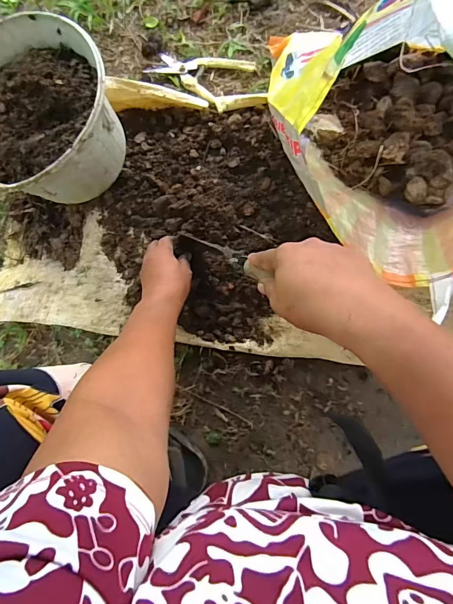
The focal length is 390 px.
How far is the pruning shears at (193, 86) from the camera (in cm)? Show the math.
Edges: (144, 70), (266, 102)
True size across the line of sight ≈ 20.9 cm
Apparent size = sqrt((266 - 144)^2 + (102 - 70)^2) = 126 px
Depth = focal length * true size / apparent size = 390 * 20.9 / 126 = 64.7 cm
